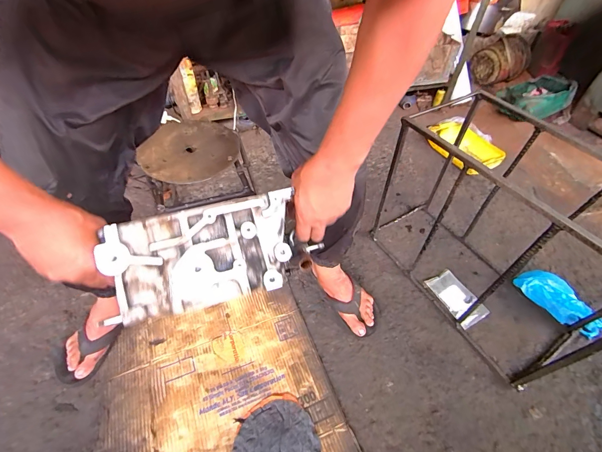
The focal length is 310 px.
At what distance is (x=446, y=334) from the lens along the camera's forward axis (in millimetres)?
783

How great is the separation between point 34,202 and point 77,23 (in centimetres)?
23.6

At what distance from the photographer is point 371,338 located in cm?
76.5

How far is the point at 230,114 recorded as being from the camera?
119.5cm

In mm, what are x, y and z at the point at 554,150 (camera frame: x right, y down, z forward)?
(994, -297, 1204)

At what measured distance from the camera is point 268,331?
76.6cm

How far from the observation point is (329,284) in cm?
79.1

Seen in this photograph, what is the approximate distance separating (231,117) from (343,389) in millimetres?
1001

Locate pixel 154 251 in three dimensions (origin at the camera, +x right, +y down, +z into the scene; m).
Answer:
(-0.174, 0.030, 0.363)

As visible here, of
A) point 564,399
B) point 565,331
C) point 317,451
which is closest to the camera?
point 317,451

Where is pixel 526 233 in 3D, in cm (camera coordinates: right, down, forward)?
(75.1, 2.6, 102.6)

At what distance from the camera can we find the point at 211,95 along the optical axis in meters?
1.120

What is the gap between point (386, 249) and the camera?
94.6 cm

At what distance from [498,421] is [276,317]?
0.538 meters

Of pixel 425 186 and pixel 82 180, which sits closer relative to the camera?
pixel 82 180

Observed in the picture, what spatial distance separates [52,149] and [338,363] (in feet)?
2.243

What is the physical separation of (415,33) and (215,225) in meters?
0.294

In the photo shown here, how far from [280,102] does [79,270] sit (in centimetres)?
34.6

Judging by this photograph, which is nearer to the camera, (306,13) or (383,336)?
(306,13)

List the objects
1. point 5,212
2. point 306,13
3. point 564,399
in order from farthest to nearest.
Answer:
point 564,399 > point 306,13 > point 5,212

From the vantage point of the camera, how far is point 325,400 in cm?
67.4

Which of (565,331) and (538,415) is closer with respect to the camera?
(538,415)

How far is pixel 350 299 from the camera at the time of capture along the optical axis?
783mm
